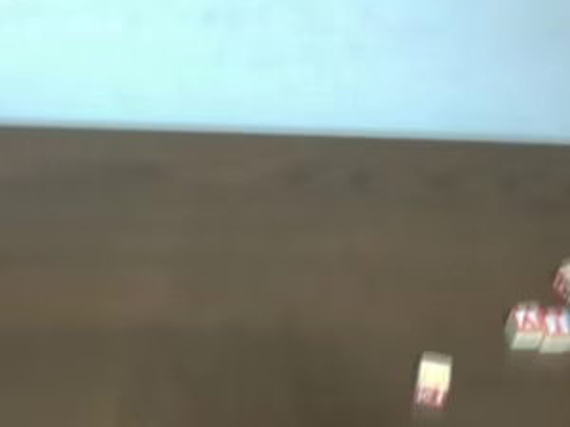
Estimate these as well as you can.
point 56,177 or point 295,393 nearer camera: point 295,393
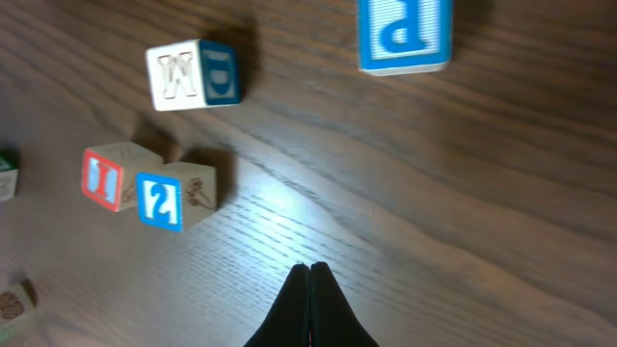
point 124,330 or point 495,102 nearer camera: point 495,102
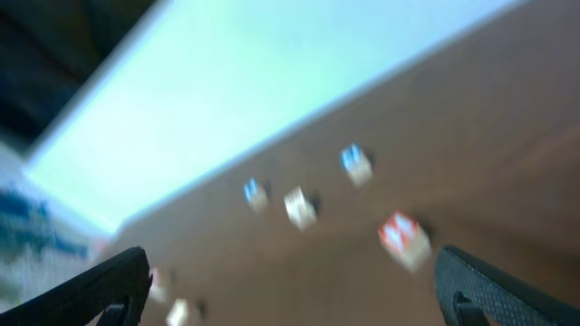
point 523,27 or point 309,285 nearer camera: point 309,285
